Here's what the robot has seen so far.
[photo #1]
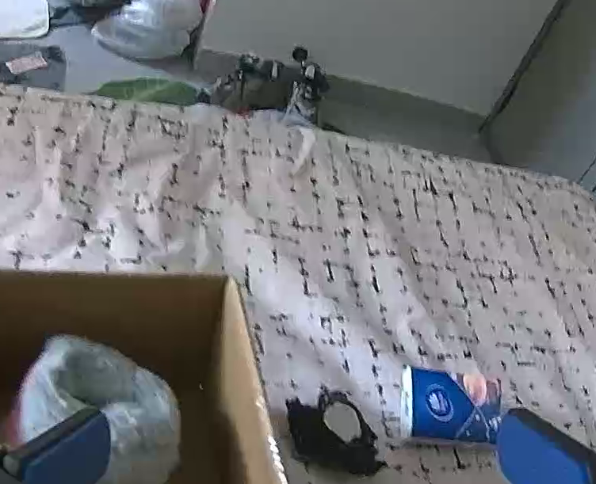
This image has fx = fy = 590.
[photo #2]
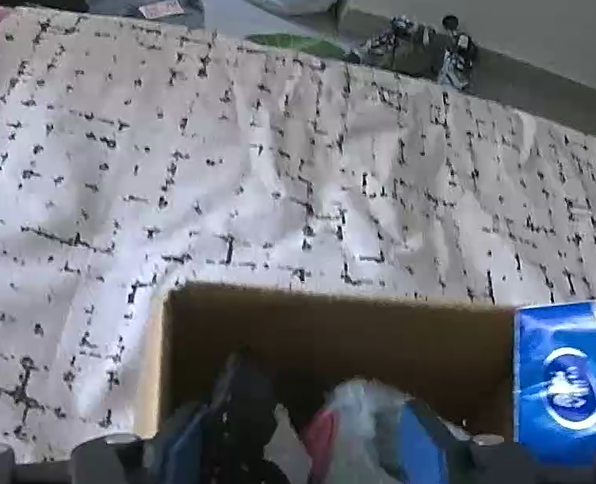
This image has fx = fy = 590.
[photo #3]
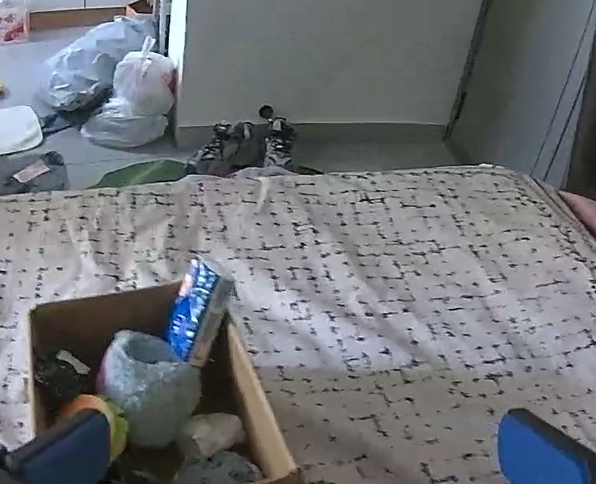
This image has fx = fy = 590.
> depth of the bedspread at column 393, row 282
67.1 cm
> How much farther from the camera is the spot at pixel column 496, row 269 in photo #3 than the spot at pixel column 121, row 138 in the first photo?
20.8 cm
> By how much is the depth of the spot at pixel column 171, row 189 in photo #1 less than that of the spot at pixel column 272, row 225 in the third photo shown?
24.4 cm
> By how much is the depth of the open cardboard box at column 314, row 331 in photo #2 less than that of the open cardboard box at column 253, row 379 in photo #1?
3.9 cm
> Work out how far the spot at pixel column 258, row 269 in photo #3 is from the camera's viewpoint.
65.7 cm
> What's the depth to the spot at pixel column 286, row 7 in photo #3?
160.0 cm
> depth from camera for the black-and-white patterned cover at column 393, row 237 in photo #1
53.1 cm
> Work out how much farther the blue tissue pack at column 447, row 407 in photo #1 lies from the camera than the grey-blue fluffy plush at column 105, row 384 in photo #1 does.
12.4 cm
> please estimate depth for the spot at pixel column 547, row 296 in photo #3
67.2 cm
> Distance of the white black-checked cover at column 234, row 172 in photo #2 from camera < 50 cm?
yes
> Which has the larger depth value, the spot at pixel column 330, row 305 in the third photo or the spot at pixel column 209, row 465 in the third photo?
the spot at pixel column 330, row 305 in the third photo
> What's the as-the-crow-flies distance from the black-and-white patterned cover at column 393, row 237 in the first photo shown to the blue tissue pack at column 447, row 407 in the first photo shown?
19.2 cm
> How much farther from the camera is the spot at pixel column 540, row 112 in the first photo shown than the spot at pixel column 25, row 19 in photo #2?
119.6 cm
